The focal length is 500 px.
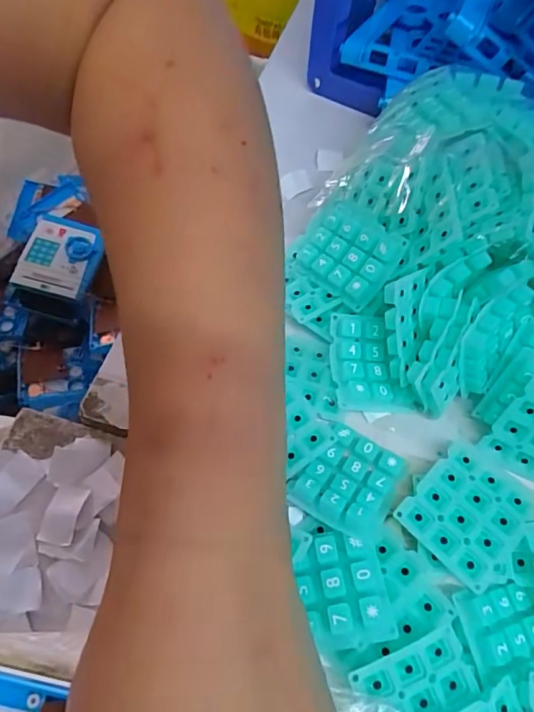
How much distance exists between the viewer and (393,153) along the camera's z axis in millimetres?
295

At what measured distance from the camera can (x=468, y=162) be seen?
0.279 metres

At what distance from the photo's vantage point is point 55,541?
25.3 cm

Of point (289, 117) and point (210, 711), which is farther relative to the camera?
point (289, 117)

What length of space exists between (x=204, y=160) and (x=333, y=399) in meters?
0.163

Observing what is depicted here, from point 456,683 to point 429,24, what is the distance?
486 millimetres

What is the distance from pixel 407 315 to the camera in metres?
0.270

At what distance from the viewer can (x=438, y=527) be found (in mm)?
240

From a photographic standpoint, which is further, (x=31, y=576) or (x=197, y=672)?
(x=31, y=576)

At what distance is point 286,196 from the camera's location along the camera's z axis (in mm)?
381

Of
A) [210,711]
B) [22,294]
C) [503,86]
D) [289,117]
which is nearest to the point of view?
[210,711]

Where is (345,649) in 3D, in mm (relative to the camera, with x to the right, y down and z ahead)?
(35, 130, 219)

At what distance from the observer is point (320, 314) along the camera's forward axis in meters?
0.301

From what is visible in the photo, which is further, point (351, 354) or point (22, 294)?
point (22, 294)

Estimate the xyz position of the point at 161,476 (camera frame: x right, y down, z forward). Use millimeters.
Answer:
(-26, 29, 120)

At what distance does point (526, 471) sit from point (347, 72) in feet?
1.145

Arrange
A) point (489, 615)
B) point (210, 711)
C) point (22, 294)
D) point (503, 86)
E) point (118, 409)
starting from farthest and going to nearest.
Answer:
point (22, 294), point (503, 86), point (118, 409), point (489, 615), point (210, 711)

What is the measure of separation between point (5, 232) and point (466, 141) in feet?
3.327

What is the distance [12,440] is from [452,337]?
0.251m

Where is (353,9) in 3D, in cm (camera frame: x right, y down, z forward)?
(7.2, -28.9, 41.2)

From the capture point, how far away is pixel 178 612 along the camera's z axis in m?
0.114

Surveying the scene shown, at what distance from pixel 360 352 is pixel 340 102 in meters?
0.284

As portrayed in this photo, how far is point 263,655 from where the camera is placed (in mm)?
121
